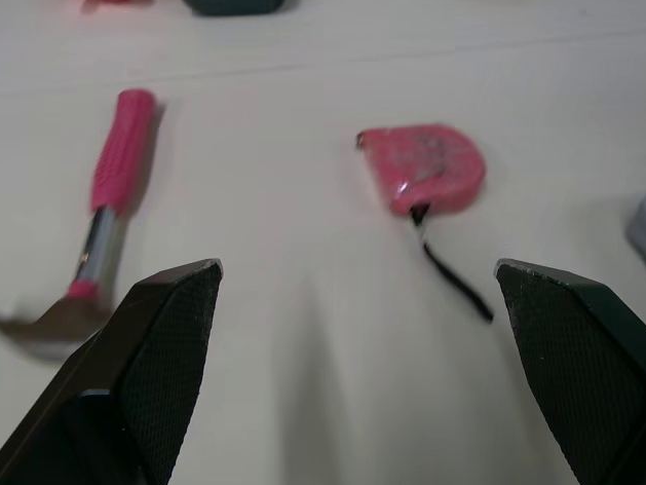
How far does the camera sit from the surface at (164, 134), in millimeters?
250 millimeters, roughly.
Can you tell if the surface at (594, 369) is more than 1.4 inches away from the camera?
Yes
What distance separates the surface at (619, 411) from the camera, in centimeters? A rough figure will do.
6 centimeters, roughly.
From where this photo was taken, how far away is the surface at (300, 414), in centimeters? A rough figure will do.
The camera is 14 centimeters from the surface at (300, 414).
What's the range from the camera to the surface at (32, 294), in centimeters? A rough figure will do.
The depth is 17 centimeters.
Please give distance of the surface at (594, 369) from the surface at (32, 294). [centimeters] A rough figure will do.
Best guess: 20 centimeters.
